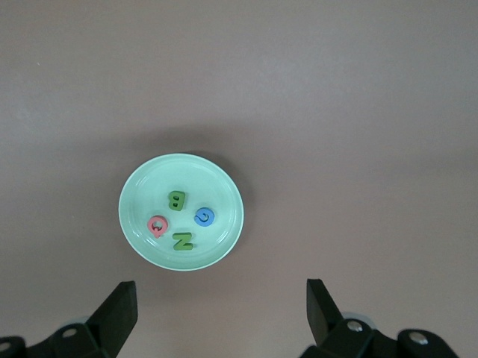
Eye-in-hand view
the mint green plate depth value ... 46.5 cm
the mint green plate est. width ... 19.6 cm
